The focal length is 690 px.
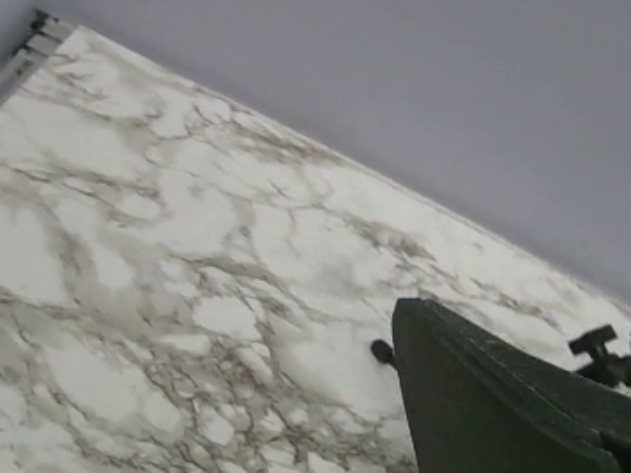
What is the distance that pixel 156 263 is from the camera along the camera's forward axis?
56.9 cm

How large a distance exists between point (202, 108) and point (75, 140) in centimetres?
14.8

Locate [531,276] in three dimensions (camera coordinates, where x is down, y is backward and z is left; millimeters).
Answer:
(42, -767, -225)

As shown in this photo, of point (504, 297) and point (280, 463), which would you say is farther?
point (504, 297)

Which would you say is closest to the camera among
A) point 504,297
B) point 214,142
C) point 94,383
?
point 94,383

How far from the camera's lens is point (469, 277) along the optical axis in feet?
2.37

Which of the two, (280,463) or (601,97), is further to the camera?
(601,97)

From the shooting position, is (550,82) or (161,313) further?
(550,82)

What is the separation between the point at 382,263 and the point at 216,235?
0.553 ft

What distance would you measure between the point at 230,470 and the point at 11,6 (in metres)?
0.48

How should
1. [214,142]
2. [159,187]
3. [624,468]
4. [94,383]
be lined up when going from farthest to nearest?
[214,142]
[159,187]
[94,383]
[624,468]

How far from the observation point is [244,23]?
679mm

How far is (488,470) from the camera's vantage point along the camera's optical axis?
0.340 ft

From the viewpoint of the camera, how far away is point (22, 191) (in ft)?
1.82

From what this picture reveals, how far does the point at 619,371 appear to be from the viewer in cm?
43.5

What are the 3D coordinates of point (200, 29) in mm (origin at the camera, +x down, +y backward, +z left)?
(-211, -692, 117)

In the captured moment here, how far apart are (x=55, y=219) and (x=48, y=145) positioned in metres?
0.08

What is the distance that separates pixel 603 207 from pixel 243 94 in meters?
0.39

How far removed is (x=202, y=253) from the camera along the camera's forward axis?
0.60 meters

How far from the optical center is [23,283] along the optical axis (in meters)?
0.51

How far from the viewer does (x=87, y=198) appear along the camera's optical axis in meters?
0.58

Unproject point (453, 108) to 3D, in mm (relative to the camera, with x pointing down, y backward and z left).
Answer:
(-125, -697, -132)

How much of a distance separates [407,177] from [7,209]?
41.8 cm
